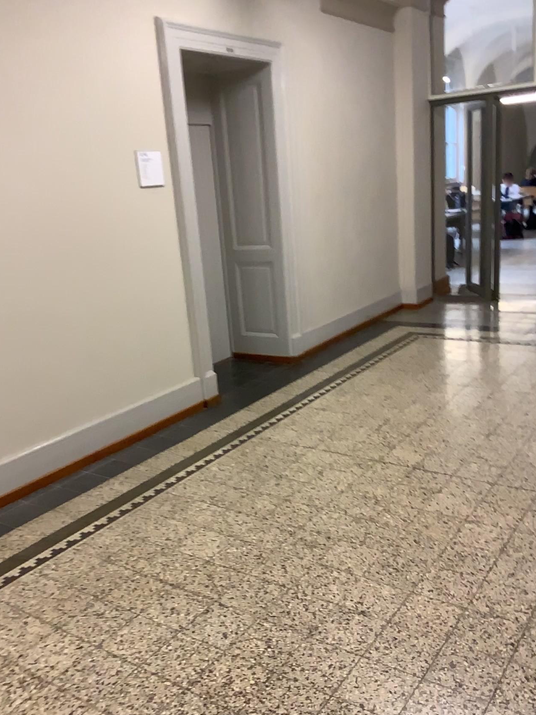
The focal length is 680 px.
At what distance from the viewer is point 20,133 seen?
3397 mm

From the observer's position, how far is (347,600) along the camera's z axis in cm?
248

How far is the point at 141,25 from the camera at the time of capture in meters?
4.02

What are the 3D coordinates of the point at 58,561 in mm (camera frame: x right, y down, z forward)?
(-890, 869, 2865)

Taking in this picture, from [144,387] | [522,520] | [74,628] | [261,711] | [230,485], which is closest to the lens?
[261,711]

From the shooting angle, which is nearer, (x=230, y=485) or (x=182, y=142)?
(x=230, y=485)

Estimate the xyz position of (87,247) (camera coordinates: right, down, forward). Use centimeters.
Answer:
(-103, -62, 383)

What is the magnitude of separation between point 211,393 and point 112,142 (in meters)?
1.83

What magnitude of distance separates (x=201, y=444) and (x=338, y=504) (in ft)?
3.66

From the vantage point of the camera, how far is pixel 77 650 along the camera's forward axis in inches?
90.2

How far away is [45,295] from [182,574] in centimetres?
173

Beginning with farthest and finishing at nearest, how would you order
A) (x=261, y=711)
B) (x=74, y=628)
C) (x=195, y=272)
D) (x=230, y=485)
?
(x=195, y=272), (x=230, y=485), (x=74, y=628), (x=261, y=711)

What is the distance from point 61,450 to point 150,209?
5.17 ft

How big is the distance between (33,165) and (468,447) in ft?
9.07

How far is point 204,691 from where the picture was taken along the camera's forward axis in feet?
6.79

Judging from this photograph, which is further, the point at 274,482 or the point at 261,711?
the point at 274,482

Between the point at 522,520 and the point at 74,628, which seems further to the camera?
the point at 522,520

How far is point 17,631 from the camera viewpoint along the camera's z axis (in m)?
2.42

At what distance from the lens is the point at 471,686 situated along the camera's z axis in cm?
203

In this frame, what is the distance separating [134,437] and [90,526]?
1.10m

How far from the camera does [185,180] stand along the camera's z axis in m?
4.43

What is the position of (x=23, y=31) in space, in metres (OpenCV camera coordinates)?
(-1.22, -1.63, 3.37)

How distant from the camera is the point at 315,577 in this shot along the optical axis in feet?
8.66
